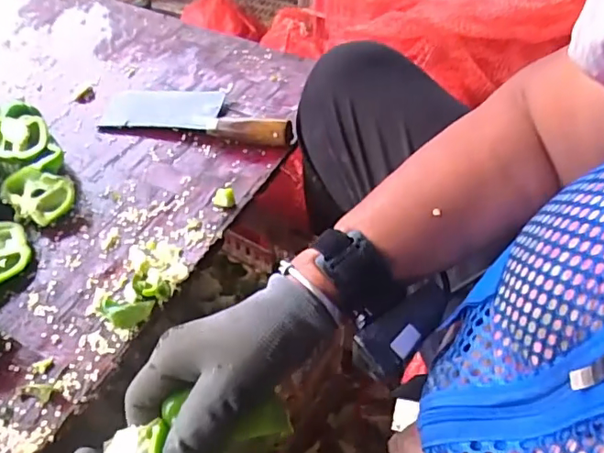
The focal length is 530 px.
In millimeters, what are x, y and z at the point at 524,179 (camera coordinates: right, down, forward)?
(140, -30, 336)

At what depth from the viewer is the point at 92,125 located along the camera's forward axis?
65.1 centimetres

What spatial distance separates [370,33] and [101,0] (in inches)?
17.27

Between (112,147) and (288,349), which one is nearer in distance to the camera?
(288,349)

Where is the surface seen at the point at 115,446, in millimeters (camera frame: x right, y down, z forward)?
(-112, 132, 314)

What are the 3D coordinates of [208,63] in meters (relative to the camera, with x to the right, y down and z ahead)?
(-0.130, -0.226, 0.730)

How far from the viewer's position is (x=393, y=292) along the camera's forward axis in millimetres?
339

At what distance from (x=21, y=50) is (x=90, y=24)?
4.24 inches

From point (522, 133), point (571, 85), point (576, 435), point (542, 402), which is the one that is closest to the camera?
point (576, 435)

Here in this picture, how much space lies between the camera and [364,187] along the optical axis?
521 mm

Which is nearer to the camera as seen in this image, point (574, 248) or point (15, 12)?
point (574, 248)

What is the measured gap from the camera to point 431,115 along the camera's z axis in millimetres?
484

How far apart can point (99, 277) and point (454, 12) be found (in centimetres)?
65.1

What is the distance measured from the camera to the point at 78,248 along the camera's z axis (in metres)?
0.53

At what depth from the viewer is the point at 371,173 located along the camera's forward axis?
1.643ft

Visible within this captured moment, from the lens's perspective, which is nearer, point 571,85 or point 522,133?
point 571,85

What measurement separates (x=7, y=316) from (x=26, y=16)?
1.814ft

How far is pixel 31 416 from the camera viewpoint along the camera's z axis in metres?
0.43

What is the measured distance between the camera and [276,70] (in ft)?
2.33

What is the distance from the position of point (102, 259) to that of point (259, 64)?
0.35 metres

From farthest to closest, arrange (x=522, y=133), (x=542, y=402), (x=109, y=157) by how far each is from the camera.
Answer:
(x=109, y=157) → (x=522, y=133) → (x=542, y=402)

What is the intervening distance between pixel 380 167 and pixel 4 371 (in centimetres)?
38.4

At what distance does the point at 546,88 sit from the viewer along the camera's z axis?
0.31 metres
